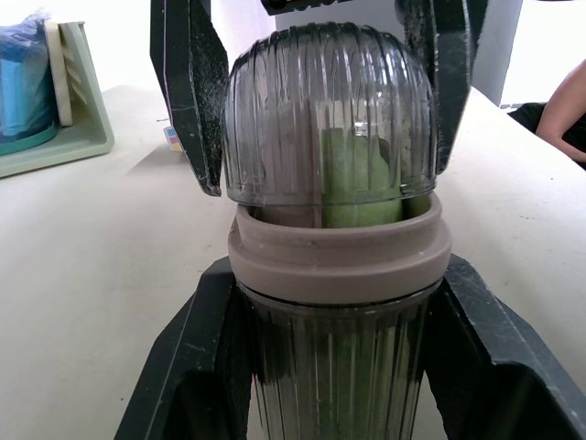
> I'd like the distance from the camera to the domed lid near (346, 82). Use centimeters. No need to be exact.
It's about 6 centimeters away.
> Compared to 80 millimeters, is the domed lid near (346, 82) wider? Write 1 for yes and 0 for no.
0
